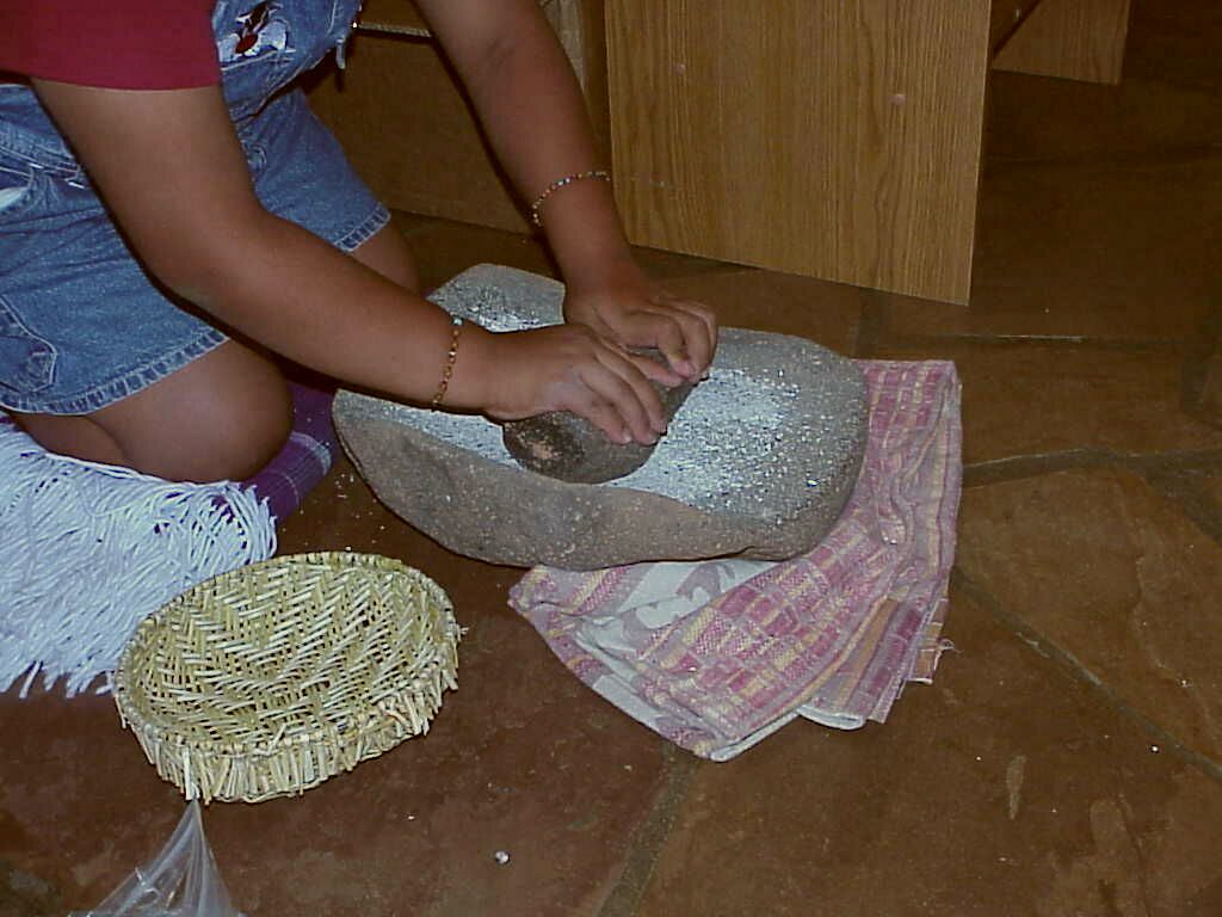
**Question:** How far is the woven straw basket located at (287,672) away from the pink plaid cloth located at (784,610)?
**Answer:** 38 cm

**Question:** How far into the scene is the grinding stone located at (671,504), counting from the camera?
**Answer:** 175 cm

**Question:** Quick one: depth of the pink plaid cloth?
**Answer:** 181 cm

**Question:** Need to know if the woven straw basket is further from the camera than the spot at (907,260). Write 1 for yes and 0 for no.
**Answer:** 0

